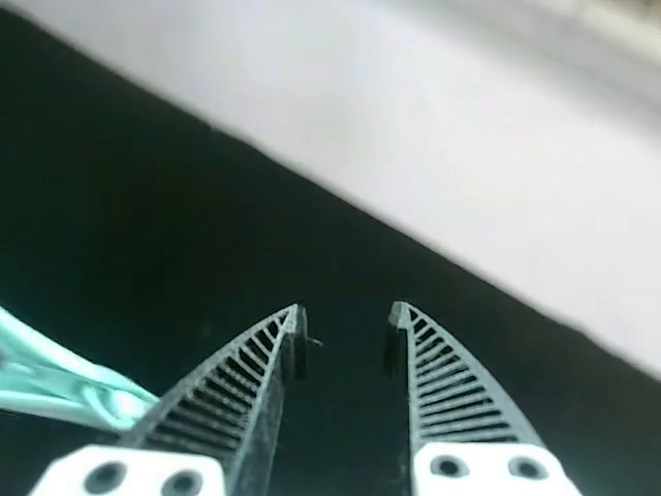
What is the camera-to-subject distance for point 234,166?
1.743ft

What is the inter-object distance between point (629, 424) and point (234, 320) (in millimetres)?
376

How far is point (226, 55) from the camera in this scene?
1.688ft

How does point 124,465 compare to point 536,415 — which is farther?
point 536,415

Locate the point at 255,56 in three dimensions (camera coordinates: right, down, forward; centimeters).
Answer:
(-9.3, -20.7, 50.3)

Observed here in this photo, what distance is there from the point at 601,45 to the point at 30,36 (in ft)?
2.226

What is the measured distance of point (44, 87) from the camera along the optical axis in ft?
1.784

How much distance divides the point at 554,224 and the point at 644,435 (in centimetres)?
22.1

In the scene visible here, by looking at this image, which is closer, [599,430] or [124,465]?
[124,465]

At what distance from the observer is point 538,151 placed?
1.608 ft

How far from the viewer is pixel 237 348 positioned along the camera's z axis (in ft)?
0.372

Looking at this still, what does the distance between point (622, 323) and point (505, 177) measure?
19.9 centimetres

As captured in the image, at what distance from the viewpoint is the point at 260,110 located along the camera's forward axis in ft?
1.784

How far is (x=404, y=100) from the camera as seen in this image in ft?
1.575

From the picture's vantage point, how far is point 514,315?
0.482 m

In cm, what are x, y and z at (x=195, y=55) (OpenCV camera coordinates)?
(-16.6, -21.8, 52.9)

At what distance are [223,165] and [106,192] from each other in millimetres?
123

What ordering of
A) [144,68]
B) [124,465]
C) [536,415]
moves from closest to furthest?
[124,465] < [536,415] < [144,68]

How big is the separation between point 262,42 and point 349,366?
341 millimetres

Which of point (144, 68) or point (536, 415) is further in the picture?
point (144, 68)

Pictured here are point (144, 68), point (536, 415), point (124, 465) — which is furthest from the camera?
point (144, 68)

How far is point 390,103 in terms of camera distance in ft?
1.592

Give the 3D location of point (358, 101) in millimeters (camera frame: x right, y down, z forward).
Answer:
(17, -155, 494)
